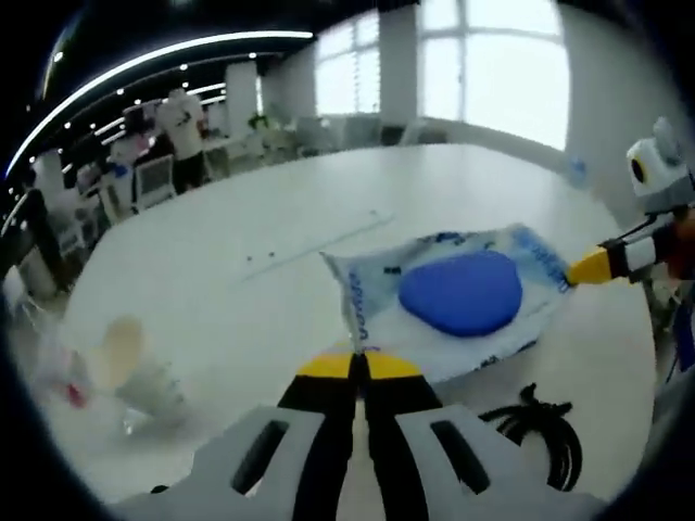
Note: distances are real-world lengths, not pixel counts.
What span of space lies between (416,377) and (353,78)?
3862 mm

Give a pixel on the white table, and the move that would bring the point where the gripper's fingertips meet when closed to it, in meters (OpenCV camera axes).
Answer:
(250, 293), offset (-0.120, -0.005, 0.121)

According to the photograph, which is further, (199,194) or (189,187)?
(189,187)

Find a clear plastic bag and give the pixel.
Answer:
(380, 323)

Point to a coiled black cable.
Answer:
(548, 434)

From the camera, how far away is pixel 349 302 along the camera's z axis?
0.460 feet

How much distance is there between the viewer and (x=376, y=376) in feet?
0.28

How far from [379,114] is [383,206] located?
2952mm

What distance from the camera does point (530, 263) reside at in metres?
0.17

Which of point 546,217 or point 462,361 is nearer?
point 462,361

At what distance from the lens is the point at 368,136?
218.8 cm

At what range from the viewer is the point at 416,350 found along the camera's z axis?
124mm

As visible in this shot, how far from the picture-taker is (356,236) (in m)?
0.35

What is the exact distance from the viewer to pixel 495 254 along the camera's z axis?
0.574 feet

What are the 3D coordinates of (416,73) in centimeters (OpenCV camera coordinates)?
(70.6, -213.7, 202.6)

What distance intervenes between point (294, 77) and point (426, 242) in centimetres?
550.9

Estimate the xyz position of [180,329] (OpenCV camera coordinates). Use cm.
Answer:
(-19.6, 8.3, 19.2)

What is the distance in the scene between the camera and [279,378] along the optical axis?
16.3 centimetres

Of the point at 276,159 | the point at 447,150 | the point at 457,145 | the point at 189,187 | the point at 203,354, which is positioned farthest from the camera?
the point at 276,159

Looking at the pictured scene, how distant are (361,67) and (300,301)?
12.007 feet
